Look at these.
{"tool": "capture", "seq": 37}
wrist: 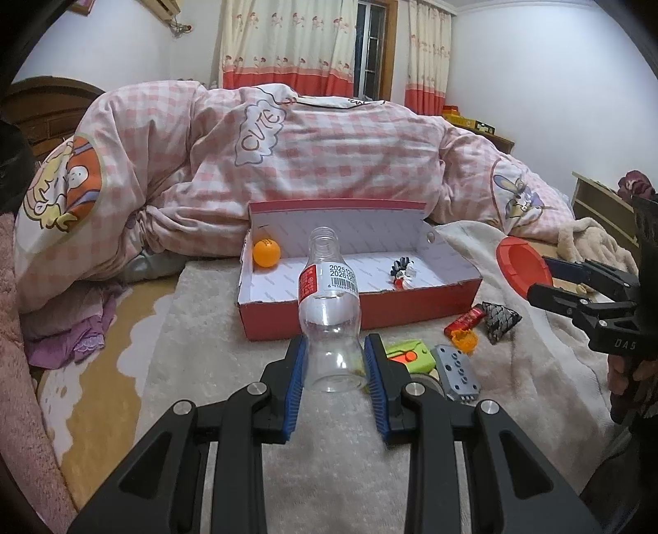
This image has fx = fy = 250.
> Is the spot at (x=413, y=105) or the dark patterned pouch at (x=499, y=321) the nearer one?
The dark patterned pouch at (x=499, y=321).
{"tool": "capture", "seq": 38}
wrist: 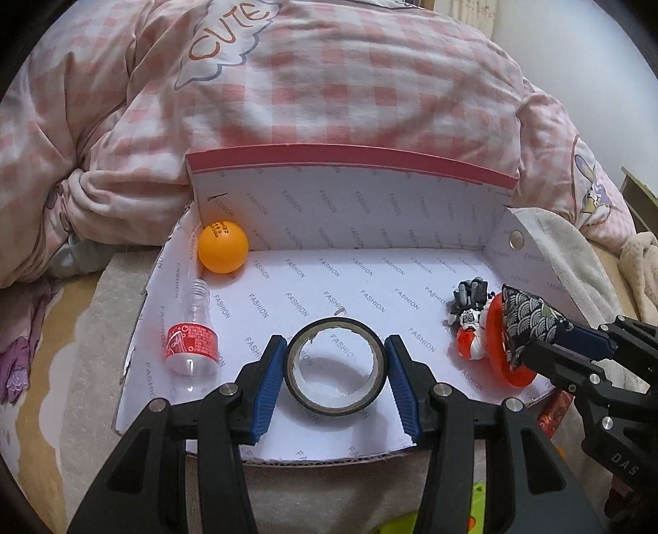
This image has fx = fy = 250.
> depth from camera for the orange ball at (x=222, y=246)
Approx. 16.4 cm.
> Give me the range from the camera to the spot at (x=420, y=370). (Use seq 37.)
Approx. 20.8 cm.
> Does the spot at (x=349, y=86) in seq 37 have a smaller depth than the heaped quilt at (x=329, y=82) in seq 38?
No.
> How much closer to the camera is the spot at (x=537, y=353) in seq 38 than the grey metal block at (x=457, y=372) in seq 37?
10.3 cm.
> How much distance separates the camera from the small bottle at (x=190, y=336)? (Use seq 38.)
Approx. 11.2 cm.
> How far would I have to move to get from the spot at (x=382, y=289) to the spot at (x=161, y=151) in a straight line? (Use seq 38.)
Approx. 20.3 cm.
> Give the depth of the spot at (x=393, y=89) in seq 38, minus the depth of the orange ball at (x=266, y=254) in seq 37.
-18.6 cm.
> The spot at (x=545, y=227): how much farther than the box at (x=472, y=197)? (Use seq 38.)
Approx. 7.3 cm.
